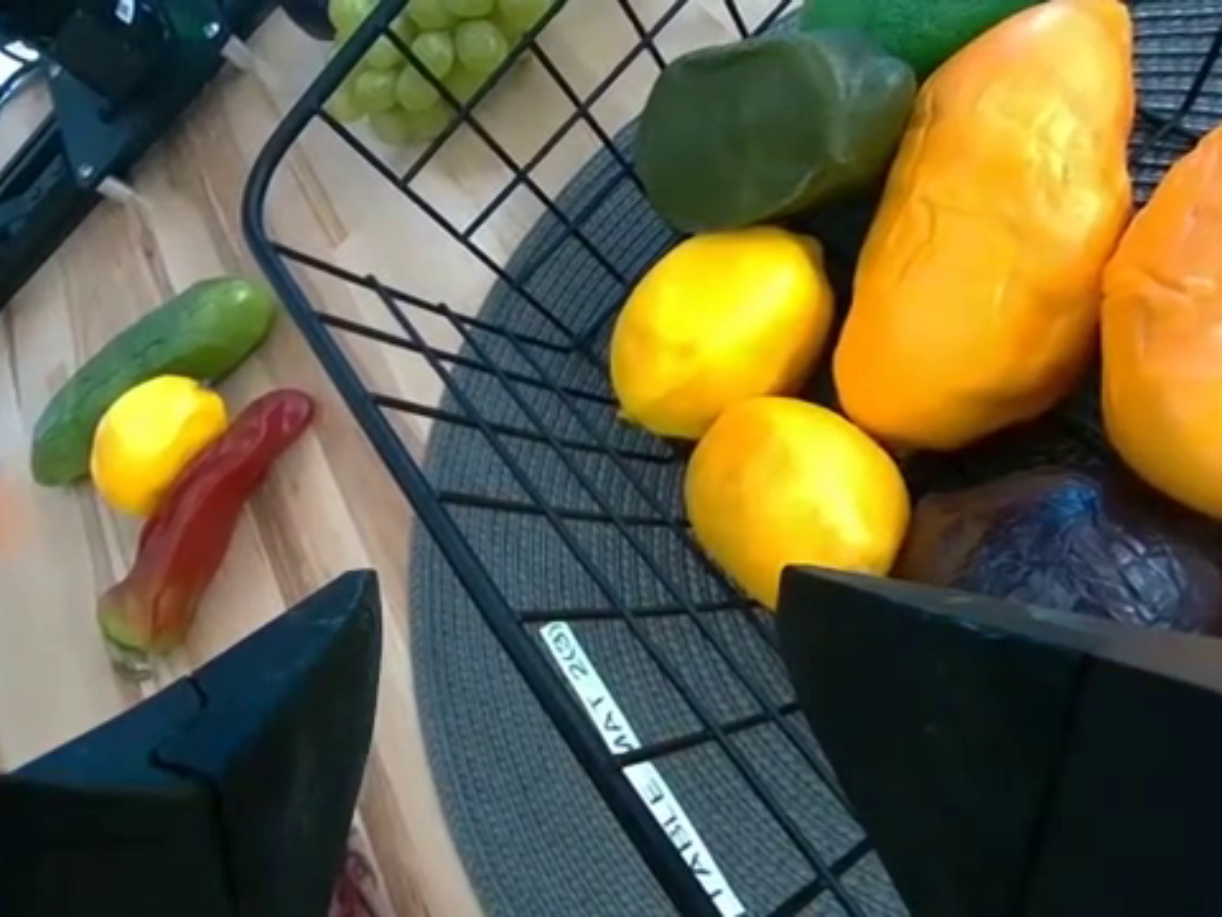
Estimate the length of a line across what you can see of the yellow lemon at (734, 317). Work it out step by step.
True span ~ 6.3 cm
Edge pixels: (612, 375), (824, 275)
Apparent span = sqrt((824 - 612)**2 + (375 - 275)**2) = 234 px
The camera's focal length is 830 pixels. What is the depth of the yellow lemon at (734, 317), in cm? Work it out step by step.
Depth = focal length * true span / apparent span = 830 * 6.3 / 234 = 22.3 cm
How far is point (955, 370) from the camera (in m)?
0.188
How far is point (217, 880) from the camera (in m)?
0.060
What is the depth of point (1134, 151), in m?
0.221
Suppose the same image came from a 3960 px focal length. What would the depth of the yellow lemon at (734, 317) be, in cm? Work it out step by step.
Depth = focal length * true span / apparent span = 3960 * 6.3 / 234 = 106.6 cm
